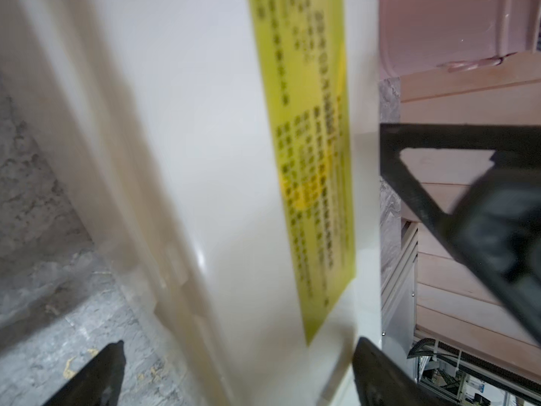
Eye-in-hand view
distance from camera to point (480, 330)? 22.0 inches
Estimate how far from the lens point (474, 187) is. 2.3 inches
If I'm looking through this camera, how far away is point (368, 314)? 4.0 inches
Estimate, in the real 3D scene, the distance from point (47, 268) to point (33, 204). 0.9 inches
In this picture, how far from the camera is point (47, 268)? 3.4 inches
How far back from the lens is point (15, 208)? 3.1 inches
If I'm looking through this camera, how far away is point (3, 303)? 3.1 inches
